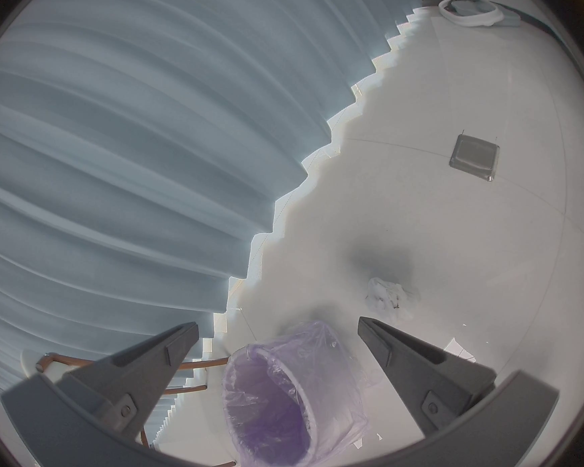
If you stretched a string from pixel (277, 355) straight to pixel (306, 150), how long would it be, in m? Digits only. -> 0.591
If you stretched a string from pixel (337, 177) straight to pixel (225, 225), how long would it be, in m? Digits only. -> 0.415
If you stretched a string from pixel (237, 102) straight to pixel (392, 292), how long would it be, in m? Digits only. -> 0.558
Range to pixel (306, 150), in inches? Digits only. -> 22.6
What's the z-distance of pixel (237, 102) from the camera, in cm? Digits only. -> 37.7
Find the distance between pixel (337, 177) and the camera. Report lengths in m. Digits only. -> 0.531
